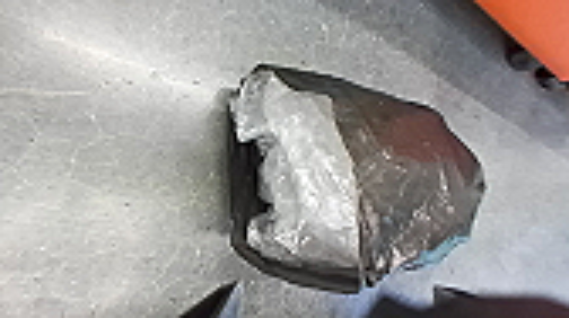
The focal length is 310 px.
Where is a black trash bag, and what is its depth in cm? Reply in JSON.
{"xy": [357, 184], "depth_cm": 26.2}
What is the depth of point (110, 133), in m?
0.396
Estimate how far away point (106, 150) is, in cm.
39.4
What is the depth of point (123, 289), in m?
0.400
